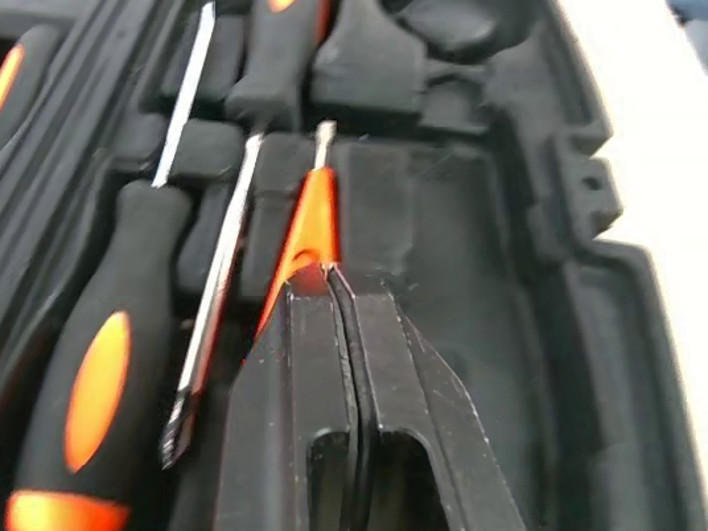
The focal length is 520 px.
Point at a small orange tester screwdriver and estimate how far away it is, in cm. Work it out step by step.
Pixel: (309, 233)
Endpoints: (291, 225), (339, 240)
Size in pixels = sqrt((339 - 291)^2 + (240 - 225)^2) = 50 px
True size ≈ 1.2 cm
Distance = focal length * true size / size in pixels = 520 * 1.2 / 50 = 12.5 cm
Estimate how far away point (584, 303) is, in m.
0.116
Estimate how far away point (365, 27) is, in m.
0.170
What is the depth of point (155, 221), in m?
0.121
